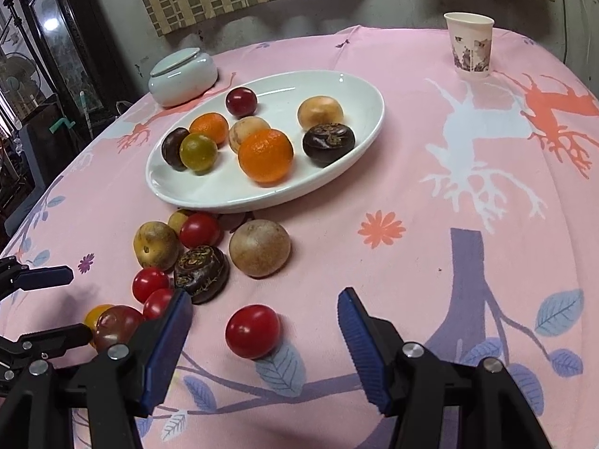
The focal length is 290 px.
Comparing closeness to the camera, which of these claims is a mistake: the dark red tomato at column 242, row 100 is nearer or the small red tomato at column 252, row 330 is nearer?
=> The dark red tomato is nearer
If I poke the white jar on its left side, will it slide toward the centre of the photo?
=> Yes
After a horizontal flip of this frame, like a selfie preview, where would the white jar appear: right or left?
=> Right
